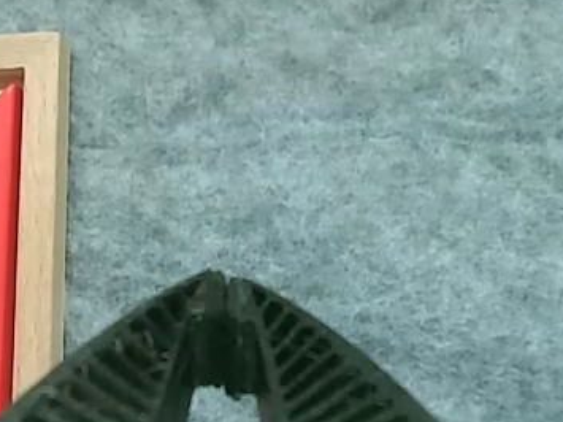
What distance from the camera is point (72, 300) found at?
0.190m

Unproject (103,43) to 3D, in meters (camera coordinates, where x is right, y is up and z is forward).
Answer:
(-0.051, 0.048, 0.201)

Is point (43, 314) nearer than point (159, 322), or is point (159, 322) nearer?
point (159, 322)

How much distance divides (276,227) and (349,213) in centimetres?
1.9

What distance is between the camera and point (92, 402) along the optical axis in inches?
3.70

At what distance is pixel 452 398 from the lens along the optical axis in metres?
0.180

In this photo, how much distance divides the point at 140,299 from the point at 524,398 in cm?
9.8

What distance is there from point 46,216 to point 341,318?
0.263 ft

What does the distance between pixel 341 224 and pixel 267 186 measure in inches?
0.87

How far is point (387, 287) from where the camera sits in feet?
0.604

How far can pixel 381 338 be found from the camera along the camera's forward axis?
7.19 inches

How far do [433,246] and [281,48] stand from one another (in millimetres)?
68

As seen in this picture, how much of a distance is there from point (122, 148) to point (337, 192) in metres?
0.060

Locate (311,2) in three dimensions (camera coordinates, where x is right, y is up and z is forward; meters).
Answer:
(0.009, 0.059, 0.198)

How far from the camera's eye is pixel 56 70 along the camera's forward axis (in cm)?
19.1

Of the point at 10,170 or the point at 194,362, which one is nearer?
the point at 194,362

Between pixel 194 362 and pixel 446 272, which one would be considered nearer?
pixel 194 362

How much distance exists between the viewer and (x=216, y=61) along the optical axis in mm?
197

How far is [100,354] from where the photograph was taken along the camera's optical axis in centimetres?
10.2

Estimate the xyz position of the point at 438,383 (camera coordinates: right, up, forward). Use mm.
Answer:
(39, -42, 181)

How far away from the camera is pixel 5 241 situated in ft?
0.606
